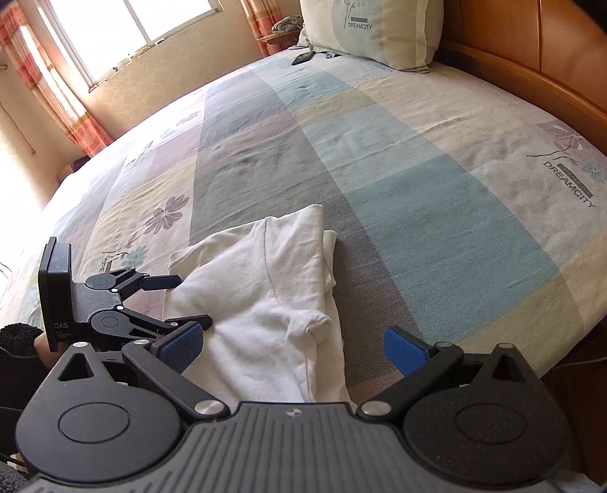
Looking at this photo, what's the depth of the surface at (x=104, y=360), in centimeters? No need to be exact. 7 centimeters
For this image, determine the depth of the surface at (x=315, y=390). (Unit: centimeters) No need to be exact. 19 centimeters
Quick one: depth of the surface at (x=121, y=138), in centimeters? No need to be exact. 132 centimeters
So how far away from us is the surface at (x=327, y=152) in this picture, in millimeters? 445 millimeters
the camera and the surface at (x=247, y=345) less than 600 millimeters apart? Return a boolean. true
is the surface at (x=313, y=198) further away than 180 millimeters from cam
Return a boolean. true
